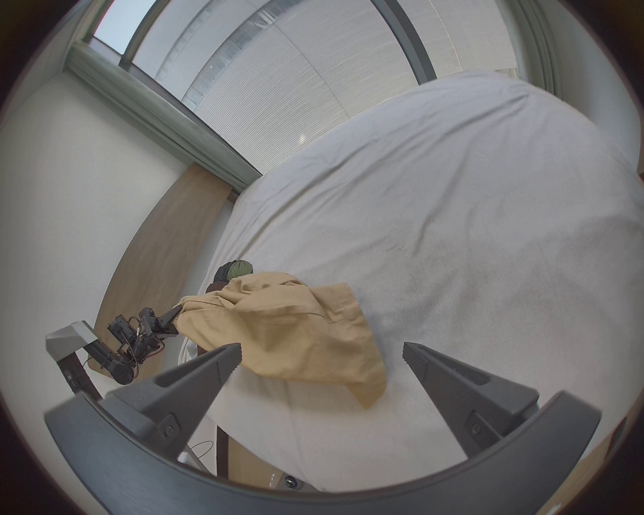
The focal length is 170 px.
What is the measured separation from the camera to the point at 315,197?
579mm

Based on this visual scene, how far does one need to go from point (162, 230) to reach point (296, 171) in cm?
87.4

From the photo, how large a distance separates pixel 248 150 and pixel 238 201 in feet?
1.307

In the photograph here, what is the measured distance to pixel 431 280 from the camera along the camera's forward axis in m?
0.253

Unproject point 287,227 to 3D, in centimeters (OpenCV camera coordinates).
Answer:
(-11.9, -10.7, 59.4)

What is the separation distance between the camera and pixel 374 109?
728 millimetres

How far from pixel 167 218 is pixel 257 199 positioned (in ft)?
1.969

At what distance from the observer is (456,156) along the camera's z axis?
0.317 metres

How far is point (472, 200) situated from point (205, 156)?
151.6 cm

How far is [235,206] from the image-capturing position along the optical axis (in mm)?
1236

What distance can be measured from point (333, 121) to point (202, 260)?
1.262 meters

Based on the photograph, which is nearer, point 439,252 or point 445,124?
point 439,252

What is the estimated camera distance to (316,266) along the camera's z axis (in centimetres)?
42.4

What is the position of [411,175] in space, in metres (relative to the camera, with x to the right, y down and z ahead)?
(0.219, -0.203, 0.377)

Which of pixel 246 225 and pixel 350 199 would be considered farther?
pixel 246 225

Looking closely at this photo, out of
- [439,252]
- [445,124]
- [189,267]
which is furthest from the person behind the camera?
[189,267]

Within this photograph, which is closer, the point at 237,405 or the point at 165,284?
the point at 237,405

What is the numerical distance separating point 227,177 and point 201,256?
2.155ft

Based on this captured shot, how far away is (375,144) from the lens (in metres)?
0.539

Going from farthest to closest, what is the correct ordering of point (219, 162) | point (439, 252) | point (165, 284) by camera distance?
point (219, 162), point (165, 284), point (439, 252)

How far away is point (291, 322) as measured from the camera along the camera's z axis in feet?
0.646

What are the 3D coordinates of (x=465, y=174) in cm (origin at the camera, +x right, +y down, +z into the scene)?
(30.8, -18.1, 28.7)

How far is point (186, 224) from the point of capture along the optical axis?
0.951m
